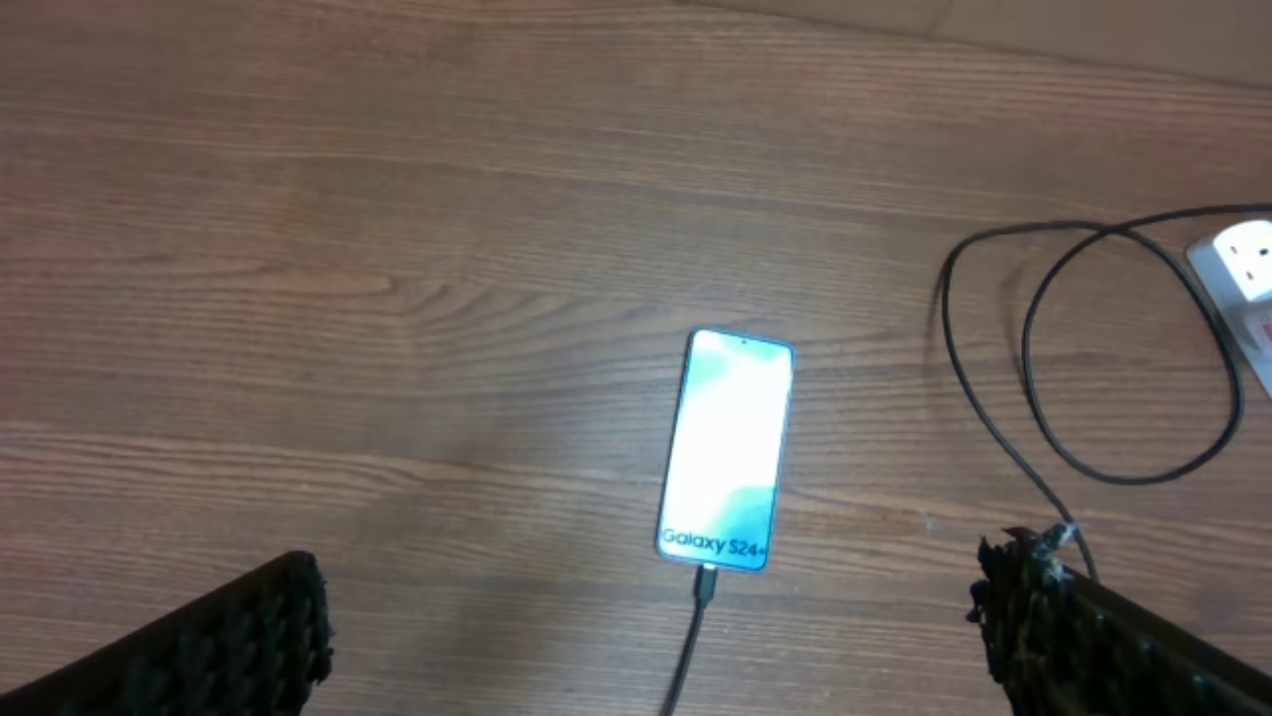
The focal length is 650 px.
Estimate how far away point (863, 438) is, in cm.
46.2
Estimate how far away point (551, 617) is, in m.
0.418
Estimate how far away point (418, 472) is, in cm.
42.6
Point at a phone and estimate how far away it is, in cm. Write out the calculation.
Pixel: (718, 516)
Endpoints: (709, 563), (745, 337)
Size in the image = √((745 - 709)² + (563 - 337)²) = 229 px
Physical size ≈ 15.6 cm
Distance from the camera = focal length × physical size / size in the image = 650 × 15.6 / 229 = 44.3 cm
